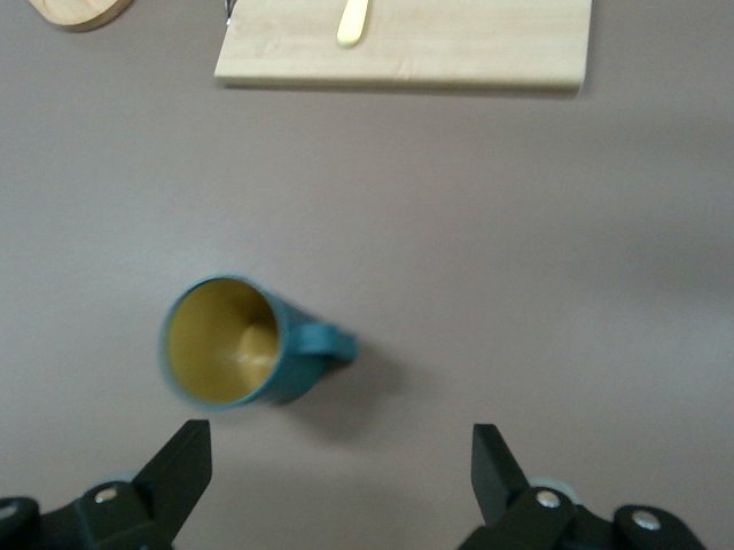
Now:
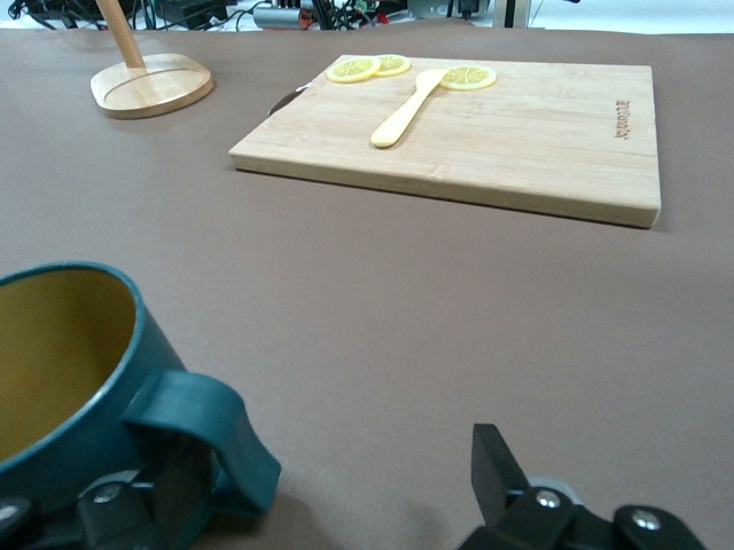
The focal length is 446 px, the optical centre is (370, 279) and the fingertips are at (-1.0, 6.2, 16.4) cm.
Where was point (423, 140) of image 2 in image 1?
[384, 26]
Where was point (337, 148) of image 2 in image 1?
[310, 53]
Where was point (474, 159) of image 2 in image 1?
[432, 47]
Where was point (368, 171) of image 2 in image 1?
[344, 78]
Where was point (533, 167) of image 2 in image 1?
[483, 50]
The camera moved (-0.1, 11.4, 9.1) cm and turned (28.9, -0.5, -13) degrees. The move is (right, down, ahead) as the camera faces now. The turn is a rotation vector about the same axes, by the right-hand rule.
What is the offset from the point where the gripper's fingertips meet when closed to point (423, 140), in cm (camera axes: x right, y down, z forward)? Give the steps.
In image 1: (384, 26)
Lens distortion: small
Corrected for the turn = (384, 26) rotated by (-28.9, 0.5, 13) degrees = (412, 281)
Shift in y = 281 − 140 = 141 px
Pixels from centre = 281 − 279 = 2 px
Depth = (focal length × move down − pixels from centre × move ahead) / shift = (446 × 11.4 − 2 × 9.1) / 141 = (5084.4 − 18.2) / 141 = 5066.2 / 141 = 35.9 cm
Right of the camera = (x − centre x) × depth / focal length = (423 − 370) × 35.9 / 446 = 4.3 cm
Down from the camera = (y − centre y) × depth / focal length = (140 − 279) × 35.9 / 446 = -11.2 cm
From the fingertips = (right, down, depth) − fingertips = (4.3, -11.2, 35.9) − (-1.0, 6.2, 16.4) = (5.3, -17.4, 19.5) cm
Between the fingers? no
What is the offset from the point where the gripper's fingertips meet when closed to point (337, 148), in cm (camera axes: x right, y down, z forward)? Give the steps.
In image 1: (310, 53)
Lens distortion: small
Corrected for the turn = (310, 53) rotated by (-28.9, 0.5, 13) degrees = (343, 287)
Shift in y = 287 − 148 = 139 px
Pixels from centre = 287 − 279 = 8 px
Depth = (focal length × move down − pixels from centre × move ahead) / shift = (446 × 11.4 − 8 × 9.1) / 139 = (5084.4 − 72.8) / 139 = 5011.6 / 139 = 36.1 cm
Right of the camera = (x − centre x) × depth / focal length = (337 − 370) × 36.1 / 446 = -2.7 cm
Down from the camera = (y − centre y) × depth / focal length = (148 − 279) × 36.1 / 446 = -10.6 cm
From the fingertips = (right, down, depth) − fingertips = (-2.7, -10.6, 36.1) − (-1.0, 6.2, 16.4) = (-1.7, -16.8, 19.7) cm
Between the fingers? no
